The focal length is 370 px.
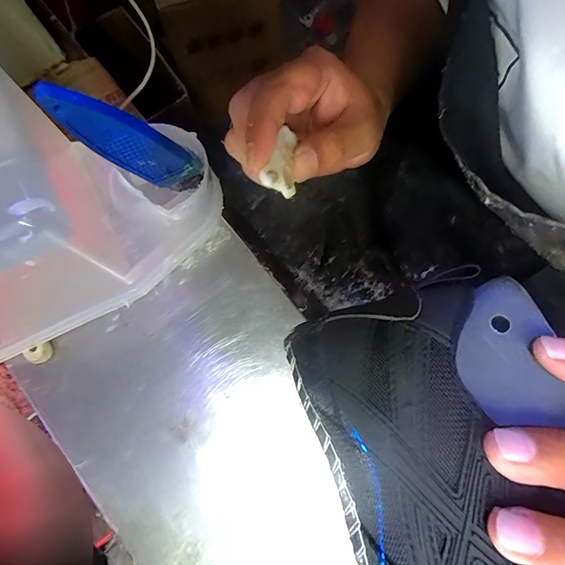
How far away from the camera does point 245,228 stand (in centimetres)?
47.3

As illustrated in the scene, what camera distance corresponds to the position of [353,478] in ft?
0.498

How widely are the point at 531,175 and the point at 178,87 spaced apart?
2.158 feet

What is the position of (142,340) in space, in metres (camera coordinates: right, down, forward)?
(-0.129, 0.054, 0.342)

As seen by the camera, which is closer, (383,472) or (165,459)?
(383,472)

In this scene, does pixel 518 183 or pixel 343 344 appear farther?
pixel 518 183

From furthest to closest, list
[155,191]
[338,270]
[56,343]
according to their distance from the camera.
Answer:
[338,270] > [56,343] > [155,191]

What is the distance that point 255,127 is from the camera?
0.645ft

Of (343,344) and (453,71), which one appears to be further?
(453,71)

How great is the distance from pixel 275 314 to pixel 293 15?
3.880 ft

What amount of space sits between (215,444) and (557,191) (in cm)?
31.3

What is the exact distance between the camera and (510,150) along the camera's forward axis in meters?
0.237

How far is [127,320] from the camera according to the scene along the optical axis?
0.343 meters

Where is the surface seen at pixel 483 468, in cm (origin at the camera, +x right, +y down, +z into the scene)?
(7.3, 6.8, 13.6)

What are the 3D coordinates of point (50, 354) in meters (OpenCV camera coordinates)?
(-0.207, 0.065, 0.332)

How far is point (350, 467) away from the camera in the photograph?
15.2 cm

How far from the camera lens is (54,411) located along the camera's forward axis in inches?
12.85

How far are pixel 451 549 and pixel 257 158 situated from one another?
7.41 inches

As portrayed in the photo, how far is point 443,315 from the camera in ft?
0.511

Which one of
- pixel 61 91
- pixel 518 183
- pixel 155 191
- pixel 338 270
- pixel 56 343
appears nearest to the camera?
pixel 61 91

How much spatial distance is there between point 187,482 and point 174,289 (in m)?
0.169

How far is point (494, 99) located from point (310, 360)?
7.89 inches

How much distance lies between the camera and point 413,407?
14.4cm
